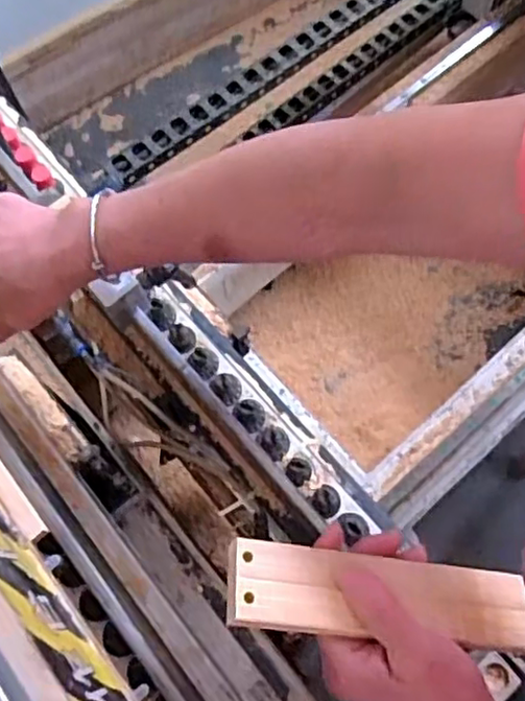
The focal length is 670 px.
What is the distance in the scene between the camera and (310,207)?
1.150ft

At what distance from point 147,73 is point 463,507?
48.58 inches

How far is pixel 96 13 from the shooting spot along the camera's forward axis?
1.396m

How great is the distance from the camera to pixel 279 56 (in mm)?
1266

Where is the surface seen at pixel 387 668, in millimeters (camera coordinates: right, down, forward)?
(64, 161, 355)

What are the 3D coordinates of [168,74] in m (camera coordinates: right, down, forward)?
(-0.236, -0.691, 1.635)

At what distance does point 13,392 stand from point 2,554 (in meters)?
0.308

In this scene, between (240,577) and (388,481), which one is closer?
(240,577)

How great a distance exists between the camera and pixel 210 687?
53.1 cm

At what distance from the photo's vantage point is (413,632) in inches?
14.25

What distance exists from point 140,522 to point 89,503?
0.919 feet

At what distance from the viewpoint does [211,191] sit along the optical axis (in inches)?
14.33

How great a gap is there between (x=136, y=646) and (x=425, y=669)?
0.178m

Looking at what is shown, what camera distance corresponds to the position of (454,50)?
1.334m

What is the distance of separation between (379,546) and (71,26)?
54.42 inches

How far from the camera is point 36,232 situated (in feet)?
1.391

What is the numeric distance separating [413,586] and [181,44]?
1512 millimetres

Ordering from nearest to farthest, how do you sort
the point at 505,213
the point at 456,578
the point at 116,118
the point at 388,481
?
1. the point at 505,213
2. the point at 456,578
3. the point at 388,481
4. the point at 116,118

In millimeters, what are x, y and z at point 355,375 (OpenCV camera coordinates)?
(191, 51, 1400)

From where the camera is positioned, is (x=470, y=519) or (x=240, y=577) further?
(x=470, y=519)

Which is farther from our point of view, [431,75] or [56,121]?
[56,121]

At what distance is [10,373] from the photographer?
0.658m

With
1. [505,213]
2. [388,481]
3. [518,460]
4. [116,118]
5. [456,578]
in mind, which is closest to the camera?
[505,213]
